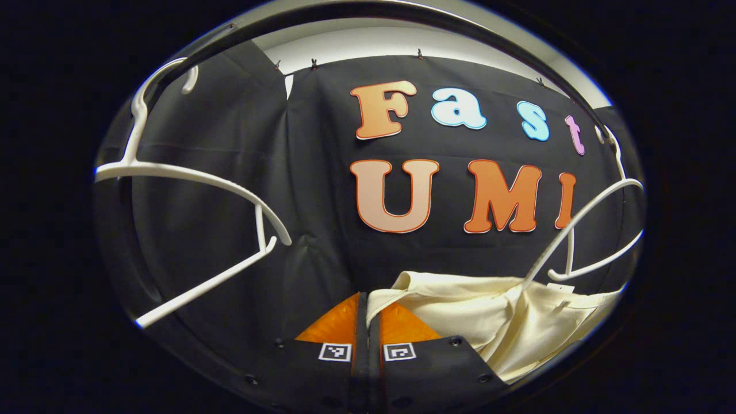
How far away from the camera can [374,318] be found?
0.100 metres

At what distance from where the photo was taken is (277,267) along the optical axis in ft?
2.088

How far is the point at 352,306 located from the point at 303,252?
709 mm

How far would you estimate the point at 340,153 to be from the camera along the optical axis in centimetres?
73.9

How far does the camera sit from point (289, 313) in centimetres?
62.4

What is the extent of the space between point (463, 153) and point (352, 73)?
2.234 feet

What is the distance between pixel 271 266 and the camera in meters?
0.608

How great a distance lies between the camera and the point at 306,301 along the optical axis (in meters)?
0.725

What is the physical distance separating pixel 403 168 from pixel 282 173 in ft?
1.590

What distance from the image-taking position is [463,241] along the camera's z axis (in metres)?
0.659

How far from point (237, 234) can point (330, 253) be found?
47.3cm

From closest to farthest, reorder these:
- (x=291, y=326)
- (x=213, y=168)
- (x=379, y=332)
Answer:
(x=379, y=332) < (x=213, y=168) < (x=291, y=326)

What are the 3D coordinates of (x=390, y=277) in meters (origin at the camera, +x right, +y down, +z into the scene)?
(0.105, 0.359, 0.794)

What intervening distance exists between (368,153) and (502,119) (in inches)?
25.75

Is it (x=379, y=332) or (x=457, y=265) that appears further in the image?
(x=457, y=265)

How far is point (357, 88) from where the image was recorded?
67.0 centimetres

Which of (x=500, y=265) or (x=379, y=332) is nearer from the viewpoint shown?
(x=379, y=332)

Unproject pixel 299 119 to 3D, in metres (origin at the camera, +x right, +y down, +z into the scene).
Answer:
(-0.313, -0.469, 0.707)

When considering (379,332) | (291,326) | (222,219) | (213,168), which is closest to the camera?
(379,332)

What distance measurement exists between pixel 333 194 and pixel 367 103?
487 millimetres

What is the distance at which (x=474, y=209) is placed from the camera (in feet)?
2.076

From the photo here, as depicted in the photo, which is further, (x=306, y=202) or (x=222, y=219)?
(x=306, y=202)

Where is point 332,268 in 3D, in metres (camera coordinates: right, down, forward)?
(-0.174, 0.330, 0.852)
